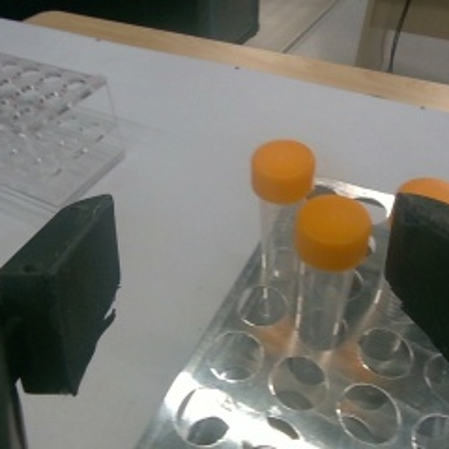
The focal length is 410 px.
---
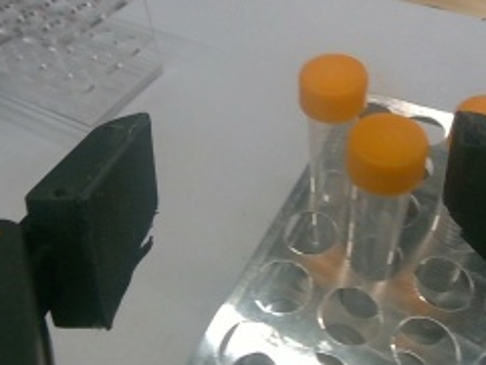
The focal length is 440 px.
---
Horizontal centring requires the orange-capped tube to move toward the left.
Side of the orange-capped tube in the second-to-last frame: right.
